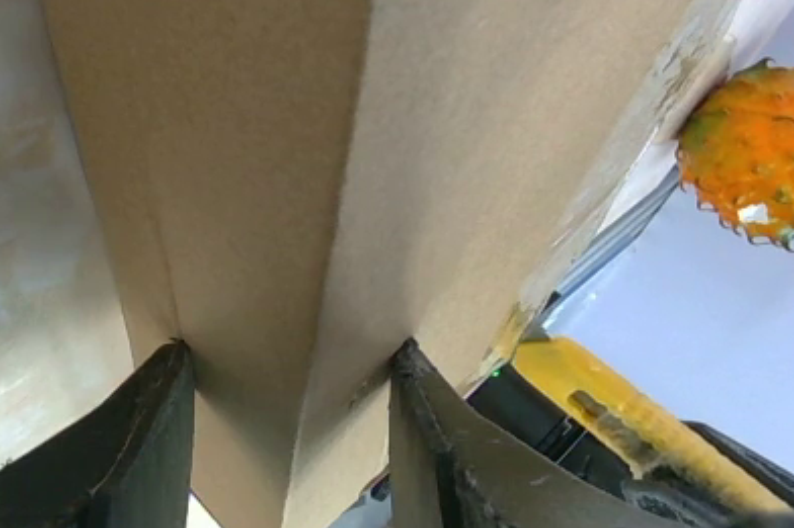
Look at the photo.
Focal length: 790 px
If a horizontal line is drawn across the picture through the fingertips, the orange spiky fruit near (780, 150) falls above it.
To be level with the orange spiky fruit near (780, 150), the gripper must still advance 27 cm.
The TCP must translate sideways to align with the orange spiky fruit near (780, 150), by 29 cm right.
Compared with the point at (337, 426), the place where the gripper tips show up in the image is higher.
